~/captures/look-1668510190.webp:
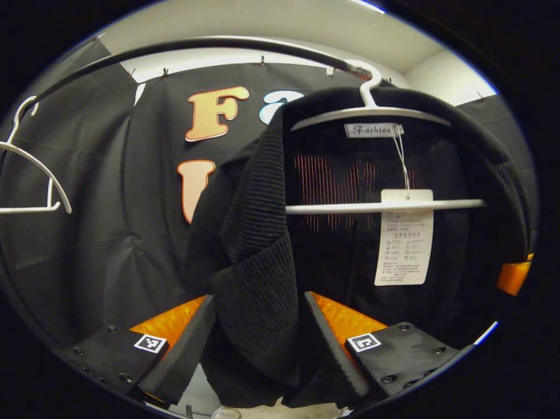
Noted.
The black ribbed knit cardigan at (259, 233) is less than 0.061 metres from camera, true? No
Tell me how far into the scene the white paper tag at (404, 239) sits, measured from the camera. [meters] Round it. 0.12 metres
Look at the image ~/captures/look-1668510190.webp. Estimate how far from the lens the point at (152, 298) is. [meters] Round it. 0.57 metres
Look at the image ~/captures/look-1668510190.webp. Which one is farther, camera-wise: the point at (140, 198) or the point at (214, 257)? The point at (140, 198)
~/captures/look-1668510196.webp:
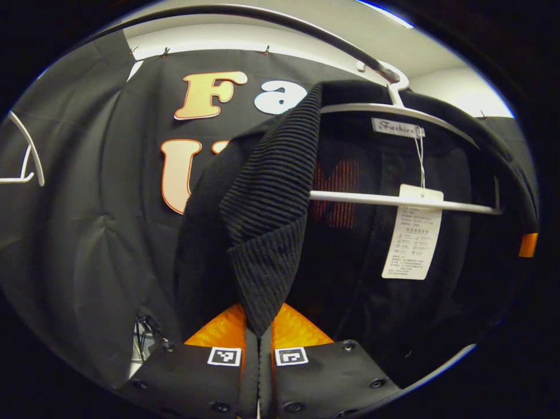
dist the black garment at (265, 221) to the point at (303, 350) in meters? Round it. 0.08 metres
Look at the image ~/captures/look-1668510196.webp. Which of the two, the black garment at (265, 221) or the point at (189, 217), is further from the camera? The point at (189, 217)
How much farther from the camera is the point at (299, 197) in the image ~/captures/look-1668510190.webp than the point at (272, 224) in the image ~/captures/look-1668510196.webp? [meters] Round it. 0.06 metres
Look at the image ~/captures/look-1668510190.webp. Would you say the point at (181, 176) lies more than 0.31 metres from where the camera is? Yes
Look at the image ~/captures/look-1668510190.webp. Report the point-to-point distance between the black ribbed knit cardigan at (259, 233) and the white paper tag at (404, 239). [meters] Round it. 0.11 metres
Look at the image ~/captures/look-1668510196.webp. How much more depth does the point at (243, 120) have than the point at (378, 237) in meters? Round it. 0.48 metres
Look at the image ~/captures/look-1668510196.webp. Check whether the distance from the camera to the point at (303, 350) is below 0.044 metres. No
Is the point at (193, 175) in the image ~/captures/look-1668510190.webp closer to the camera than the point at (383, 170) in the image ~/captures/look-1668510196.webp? No
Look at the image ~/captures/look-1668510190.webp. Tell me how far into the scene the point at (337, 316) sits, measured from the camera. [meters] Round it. 0.10 metres
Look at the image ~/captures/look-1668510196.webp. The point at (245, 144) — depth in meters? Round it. 0.15 metres
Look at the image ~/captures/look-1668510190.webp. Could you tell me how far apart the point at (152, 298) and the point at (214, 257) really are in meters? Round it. 0.74 metres
